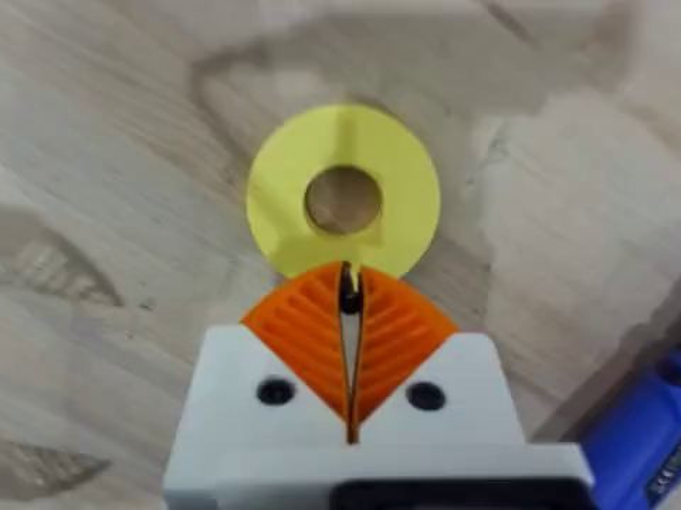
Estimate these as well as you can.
camera depth of the point at (352, 97):
230 millimeters
camera depth of the point at (361, 150):
224 millimeters
camera depth of the point at (23, 400):
286 millimeters
camera depth of the point at (541, 255):
259 millimeters
